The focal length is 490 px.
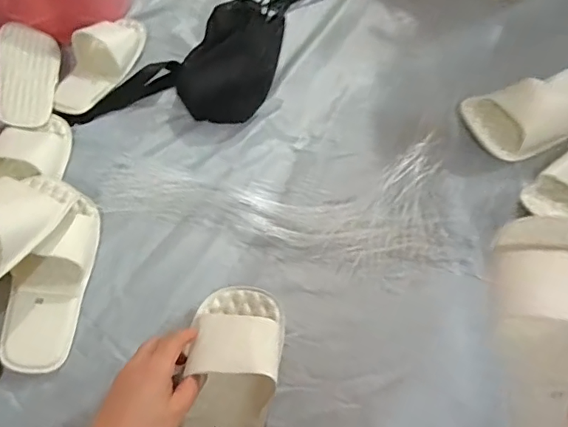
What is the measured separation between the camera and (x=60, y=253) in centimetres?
53.0

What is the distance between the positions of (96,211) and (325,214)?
29.6 centimetres

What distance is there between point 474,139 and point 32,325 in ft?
2.022

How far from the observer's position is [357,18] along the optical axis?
879mm

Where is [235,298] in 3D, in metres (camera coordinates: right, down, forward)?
(-0.059, 0.098, 0.557)

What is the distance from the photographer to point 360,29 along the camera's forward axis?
0.861 m

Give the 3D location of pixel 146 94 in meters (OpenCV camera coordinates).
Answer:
(-0.215, -0.184, 0.736)

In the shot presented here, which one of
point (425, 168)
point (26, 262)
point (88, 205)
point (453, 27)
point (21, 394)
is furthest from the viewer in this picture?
point (453, 27)

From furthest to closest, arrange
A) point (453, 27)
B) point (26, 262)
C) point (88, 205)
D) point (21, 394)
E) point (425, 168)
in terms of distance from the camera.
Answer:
point (453, 27) > point (425, 168) > point (88, 205) > point (26, 262) > point (21, 394)

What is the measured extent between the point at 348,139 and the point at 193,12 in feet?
1.246

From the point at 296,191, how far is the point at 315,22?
0.386m

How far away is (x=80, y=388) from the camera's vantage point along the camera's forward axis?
494 millimetres

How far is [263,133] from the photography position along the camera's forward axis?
2.361ft

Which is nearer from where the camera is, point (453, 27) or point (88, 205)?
point (88, 205)

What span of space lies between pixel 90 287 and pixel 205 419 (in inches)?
8.15

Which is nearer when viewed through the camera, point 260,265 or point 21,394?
point 21,394

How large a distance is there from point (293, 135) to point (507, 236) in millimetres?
307

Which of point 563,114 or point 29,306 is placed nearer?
point 29,306

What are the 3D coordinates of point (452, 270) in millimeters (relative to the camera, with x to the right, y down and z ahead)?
(186, 67, 619)

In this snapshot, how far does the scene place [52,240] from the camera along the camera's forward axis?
52.2 cm

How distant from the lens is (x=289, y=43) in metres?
0.867

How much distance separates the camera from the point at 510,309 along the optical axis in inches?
19.50

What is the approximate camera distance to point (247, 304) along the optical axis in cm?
55.5
